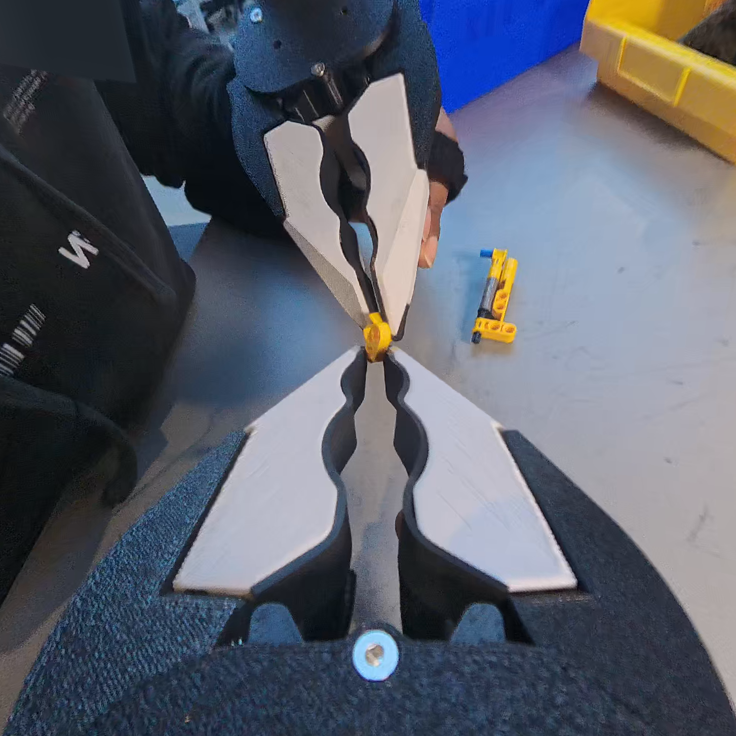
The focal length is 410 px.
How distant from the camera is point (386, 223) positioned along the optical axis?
0.162m

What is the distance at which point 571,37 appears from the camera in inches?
18.06

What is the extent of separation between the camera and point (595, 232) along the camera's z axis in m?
0.274

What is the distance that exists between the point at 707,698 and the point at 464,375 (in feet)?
0.591

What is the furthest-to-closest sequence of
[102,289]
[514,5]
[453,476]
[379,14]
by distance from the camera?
[514,5]
[102,289]
[379,14]
[453,476]

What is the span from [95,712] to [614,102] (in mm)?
502

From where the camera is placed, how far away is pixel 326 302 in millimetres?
282

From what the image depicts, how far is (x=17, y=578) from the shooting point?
0.658 feet

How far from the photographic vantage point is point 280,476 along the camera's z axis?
0.082 meters

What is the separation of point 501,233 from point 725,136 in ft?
0.549

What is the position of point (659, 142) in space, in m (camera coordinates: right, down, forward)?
(0.230, -0.176, 0.324)

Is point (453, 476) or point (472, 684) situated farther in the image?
point (453, 476)

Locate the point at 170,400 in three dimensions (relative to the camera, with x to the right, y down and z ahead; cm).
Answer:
(-12.0, 2.1, 25.4)

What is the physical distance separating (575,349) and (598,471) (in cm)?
7.1

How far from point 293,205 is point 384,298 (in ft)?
0.186

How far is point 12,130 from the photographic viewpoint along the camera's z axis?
8.21 inches

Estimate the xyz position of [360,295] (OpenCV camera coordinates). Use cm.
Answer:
(-0.2, -2.8, 16.3)

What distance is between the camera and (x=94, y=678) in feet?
0.169

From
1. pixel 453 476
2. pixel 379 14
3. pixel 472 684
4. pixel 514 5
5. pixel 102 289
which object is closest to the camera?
pixel 472 684

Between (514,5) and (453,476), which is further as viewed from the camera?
(514,5)

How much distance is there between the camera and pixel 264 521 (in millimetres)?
72

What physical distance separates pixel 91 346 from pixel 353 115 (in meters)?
0.176
